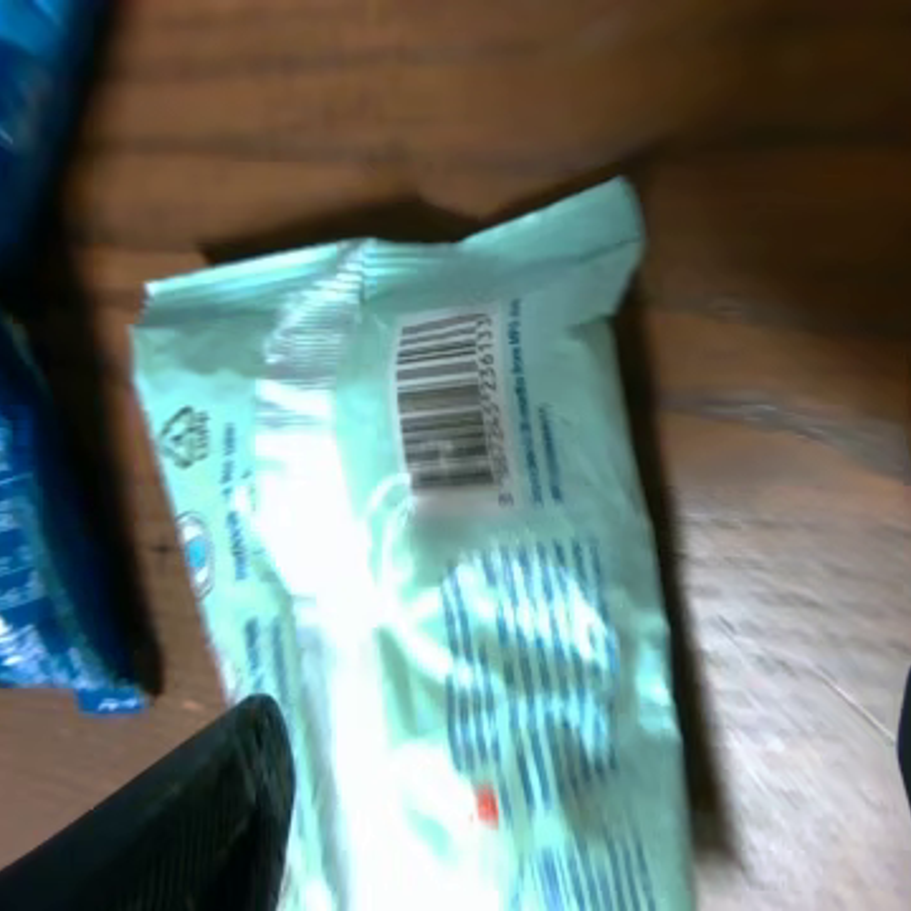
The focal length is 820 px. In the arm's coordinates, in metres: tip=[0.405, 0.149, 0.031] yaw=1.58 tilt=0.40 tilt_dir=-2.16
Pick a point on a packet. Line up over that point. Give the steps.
Packet: at (426, 583)
Where the gripper would land: (620, 676)
Error right in the picture ≈ -0.025 m
Error up in the picture ≈ 0.014 m
Picture right, in the arm's axes = (cos(yaw), sin(yaw)) = (cos(1.58), sin(1.58)) = (-0.009, 1.000)
Picture up, in the arm's axes = (-sin(yaw), cos(yaw)) = (-1.000, -0.009)
Move = error right · picture right + error up · picture up = -0.025 · (-0.009, 1.000) + 0.014 · (-1.000, -0.009) = (-0.014, -0.025) m
Target = tip + move = (0.405, 0.149) + (-0.014, -0.025) = (0.391, 0.124) m
Distance to move = √((-0.014)² + (-0.025)²) = 0.029 m
Lined up before the move (within 0.02 m)? 0.029 ≥ 0.02, so no
